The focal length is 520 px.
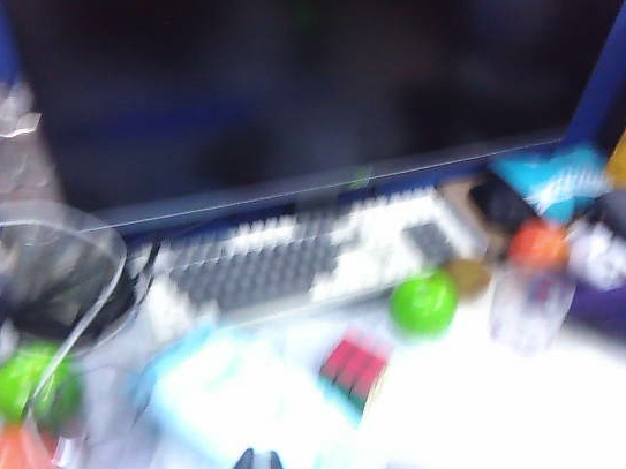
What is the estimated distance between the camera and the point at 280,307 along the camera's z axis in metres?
0.630

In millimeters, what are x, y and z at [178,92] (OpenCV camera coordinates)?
(-111, -117, 436)

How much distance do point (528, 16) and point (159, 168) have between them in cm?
40.3

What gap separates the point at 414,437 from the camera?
541 mm

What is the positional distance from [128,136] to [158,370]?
242 mm

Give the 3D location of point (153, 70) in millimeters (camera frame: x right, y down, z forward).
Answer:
(-125, -128, 416)

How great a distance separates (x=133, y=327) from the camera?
609 millimetres

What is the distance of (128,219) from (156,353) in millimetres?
167

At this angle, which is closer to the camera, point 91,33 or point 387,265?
point 91,33

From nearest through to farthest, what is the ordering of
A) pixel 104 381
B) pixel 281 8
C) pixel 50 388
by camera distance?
1. pixel 281 8
2. pixel 50 388
3. pixel 104 381

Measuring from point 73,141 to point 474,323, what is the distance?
501mm

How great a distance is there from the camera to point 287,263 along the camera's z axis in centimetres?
67.1

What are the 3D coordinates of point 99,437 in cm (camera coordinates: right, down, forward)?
(-21.0, 20.0, 51.3)

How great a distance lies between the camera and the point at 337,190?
0.604 meters

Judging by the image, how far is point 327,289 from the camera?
652mm

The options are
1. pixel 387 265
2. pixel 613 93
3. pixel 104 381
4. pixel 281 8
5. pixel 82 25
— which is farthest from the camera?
pixel 613 93

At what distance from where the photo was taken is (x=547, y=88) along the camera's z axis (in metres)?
0.637

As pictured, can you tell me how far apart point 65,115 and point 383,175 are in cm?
34.8

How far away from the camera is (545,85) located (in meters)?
0.634

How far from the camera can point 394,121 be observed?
22.36 inches

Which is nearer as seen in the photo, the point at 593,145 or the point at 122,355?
the point at 122,355

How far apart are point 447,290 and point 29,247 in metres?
0.460

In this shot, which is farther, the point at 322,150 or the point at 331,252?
the point at 331,252
